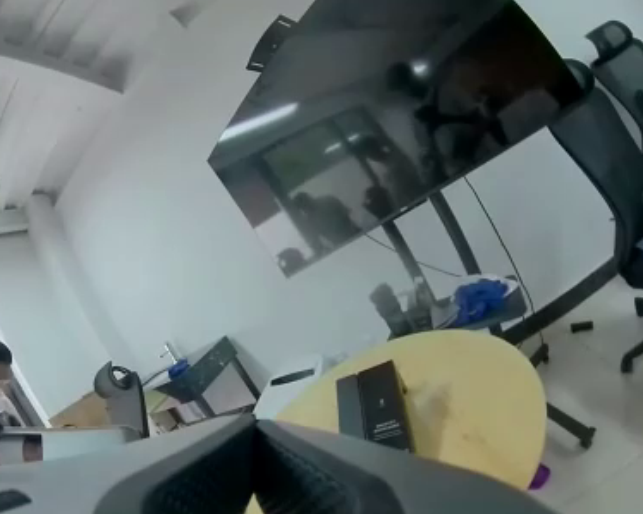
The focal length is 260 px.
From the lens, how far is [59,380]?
1.156m

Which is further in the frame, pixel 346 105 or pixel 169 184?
pixel 169 184

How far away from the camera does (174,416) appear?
1632 millimetres

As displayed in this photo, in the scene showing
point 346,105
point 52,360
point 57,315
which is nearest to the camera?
point 346,105

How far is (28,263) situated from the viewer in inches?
51.39

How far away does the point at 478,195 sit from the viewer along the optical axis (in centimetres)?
121.3

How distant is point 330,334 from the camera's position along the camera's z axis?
4.509 feet

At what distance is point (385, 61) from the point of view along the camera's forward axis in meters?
0.645

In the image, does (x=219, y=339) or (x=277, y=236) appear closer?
(x=277, y=236)

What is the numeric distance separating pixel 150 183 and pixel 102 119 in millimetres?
719

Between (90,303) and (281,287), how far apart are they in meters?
1.623

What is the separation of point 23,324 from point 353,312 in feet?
7.818

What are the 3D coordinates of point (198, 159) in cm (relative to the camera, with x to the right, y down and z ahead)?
(-66.1, -57.1, 131.1)

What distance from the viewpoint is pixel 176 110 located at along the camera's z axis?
1.276m

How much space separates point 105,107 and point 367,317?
2172 mm

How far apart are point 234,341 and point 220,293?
317 millimetres

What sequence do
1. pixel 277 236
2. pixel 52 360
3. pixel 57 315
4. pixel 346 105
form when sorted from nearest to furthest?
pixel 346 105 → pixel 277 236 → pixel 52 360 → pixel 57 315

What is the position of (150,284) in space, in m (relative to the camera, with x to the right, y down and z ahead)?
(-1.142, 0.170, 1.486)

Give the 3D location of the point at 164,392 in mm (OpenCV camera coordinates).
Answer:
(-836, 750, 1122)

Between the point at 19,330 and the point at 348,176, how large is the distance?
2.398 metres

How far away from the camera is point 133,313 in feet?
5.089

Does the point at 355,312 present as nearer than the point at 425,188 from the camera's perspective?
No

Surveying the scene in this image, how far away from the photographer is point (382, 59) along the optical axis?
0.648m
